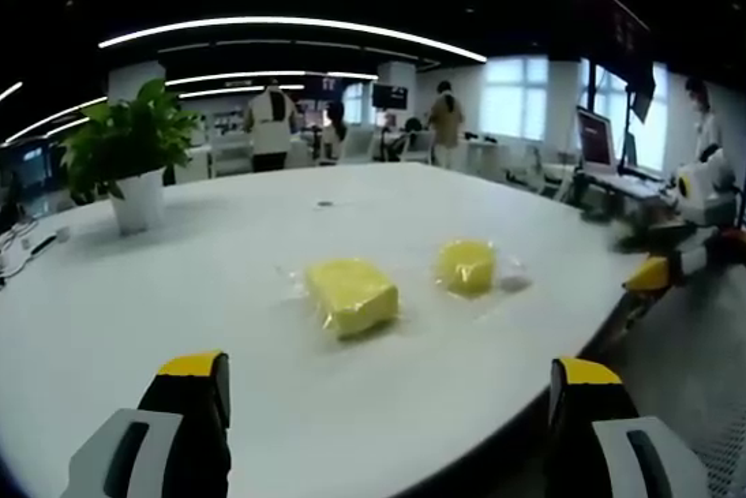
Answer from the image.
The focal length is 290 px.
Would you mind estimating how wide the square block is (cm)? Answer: 7.7 cm
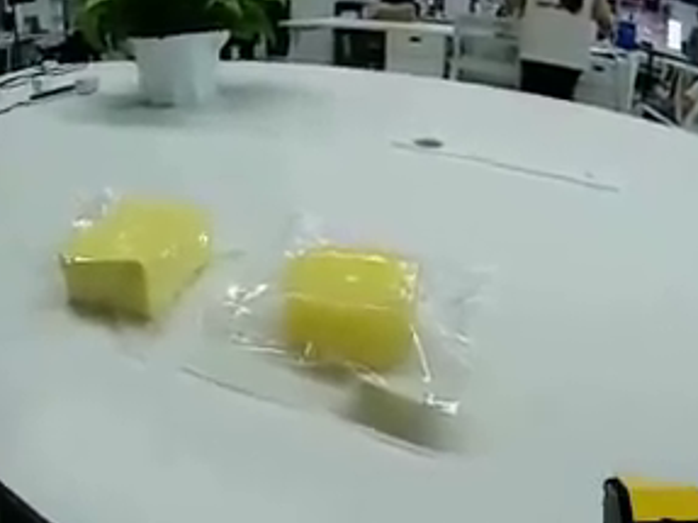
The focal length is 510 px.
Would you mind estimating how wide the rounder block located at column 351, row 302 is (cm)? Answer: 7.2 cm
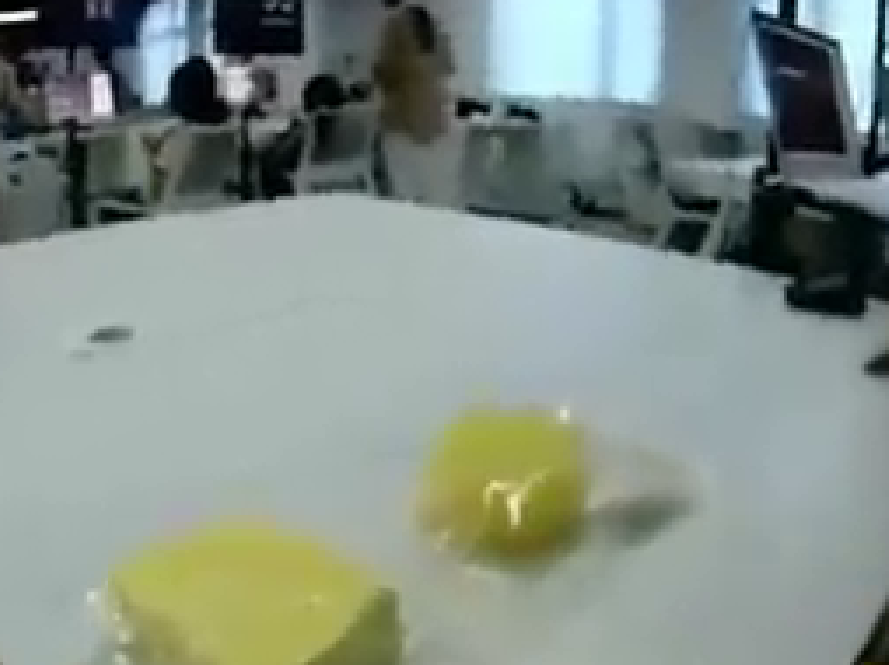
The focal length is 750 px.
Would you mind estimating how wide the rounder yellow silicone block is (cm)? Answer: 7.9 cm
